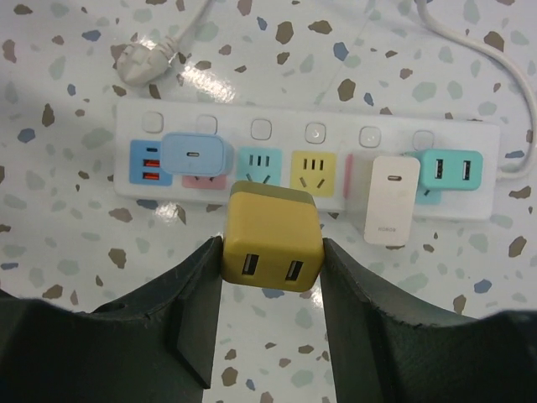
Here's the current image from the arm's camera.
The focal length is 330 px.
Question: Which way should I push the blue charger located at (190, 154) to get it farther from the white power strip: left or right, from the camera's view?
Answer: Left.

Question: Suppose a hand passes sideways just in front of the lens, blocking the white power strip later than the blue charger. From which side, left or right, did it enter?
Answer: Left.

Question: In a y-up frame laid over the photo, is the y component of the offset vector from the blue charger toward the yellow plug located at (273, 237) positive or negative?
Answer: Negative.

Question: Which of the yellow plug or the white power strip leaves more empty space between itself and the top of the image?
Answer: The yellow plug.

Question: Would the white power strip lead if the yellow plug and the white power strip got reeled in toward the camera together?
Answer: No.

